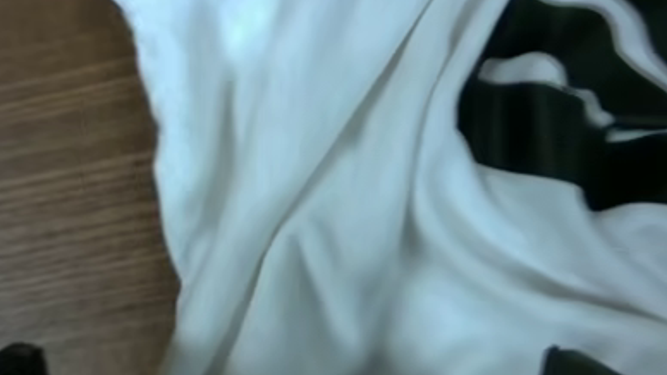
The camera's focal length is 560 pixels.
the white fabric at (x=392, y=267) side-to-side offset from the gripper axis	23mm right
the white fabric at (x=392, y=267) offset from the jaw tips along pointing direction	39mm
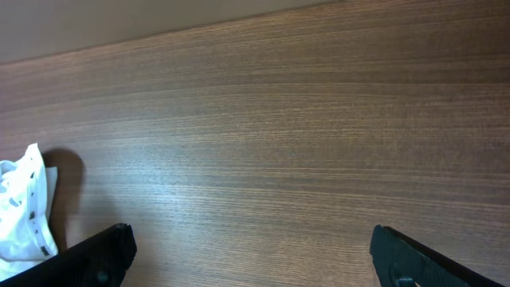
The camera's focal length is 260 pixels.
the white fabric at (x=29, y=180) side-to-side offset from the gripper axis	309mm left
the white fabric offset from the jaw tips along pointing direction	224mm
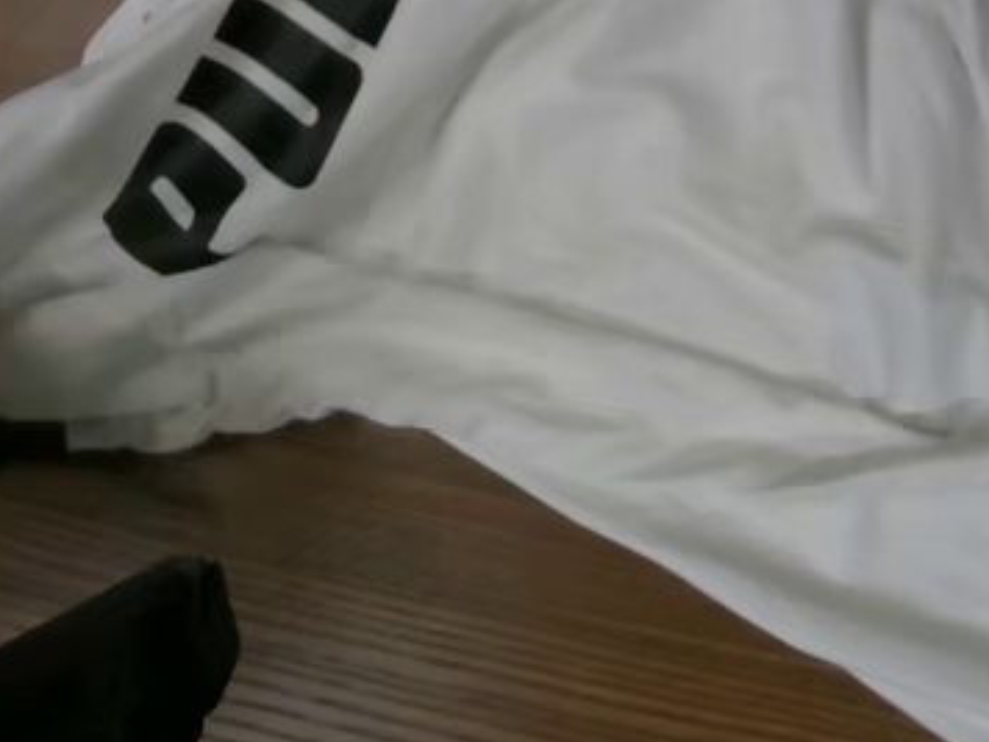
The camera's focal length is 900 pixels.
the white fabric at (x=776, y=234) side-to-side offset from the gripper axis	51mm right
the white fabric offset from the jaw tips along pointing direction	226mm
